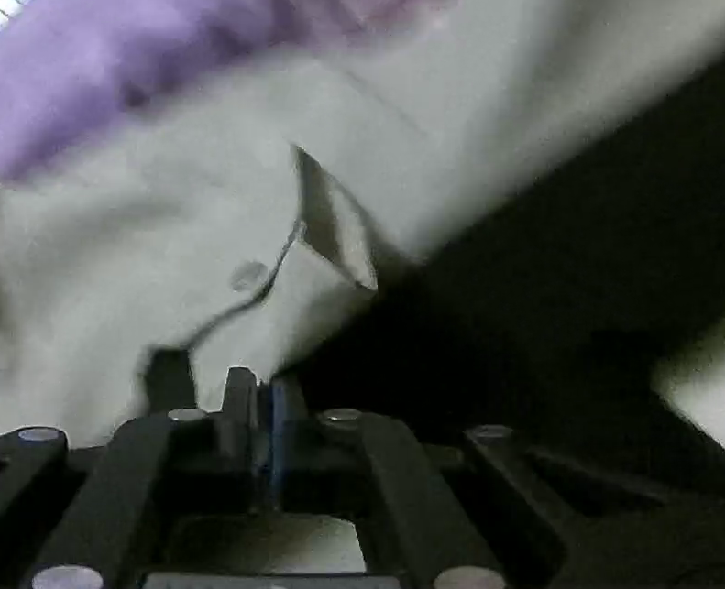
Which of pixel (698,277) and pixel (386,430) is at the front, depth-wise?
A: pixel (698,277)
B: pixel (386,430)
=> B: pixel (386,430)
Is pixel (508,498) farther from the camera than pixel (178,178)?
A: Yes
B: No
=> B: No
Along the viewing direction, how far away is pixel (144,28)?
A: 16.1cm
B: 8.2cm
C: 31.5cm
D: 4.2cm
=> C: 31.5cm
Estimate how far from the lens pixel (178,25) is.
A: 67.4cm
B: 30.8cm
=> B: 30.8cm
